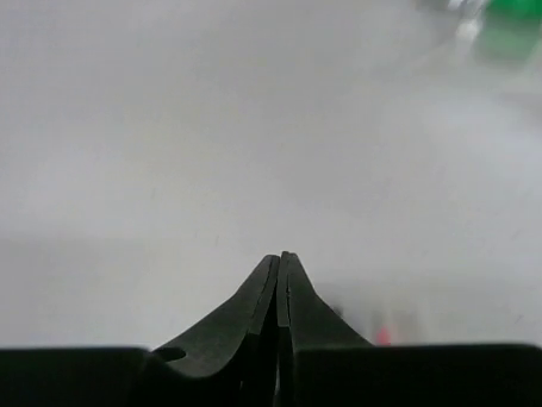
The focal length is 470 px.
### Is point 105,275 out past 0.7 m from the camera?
No.

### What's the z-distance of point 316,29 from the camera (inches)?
Point 316,29 sits about 10.2 in away.

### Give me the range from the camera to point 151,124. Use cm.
Point 151,124 sits about 30.8 cm away.

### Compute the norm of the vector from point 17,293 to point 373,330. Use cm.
They're about 27.2 cm apart.

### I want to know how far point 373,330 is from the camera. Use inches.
9.8 in or so.

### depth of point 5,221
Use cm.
It's 36.9 cm away.

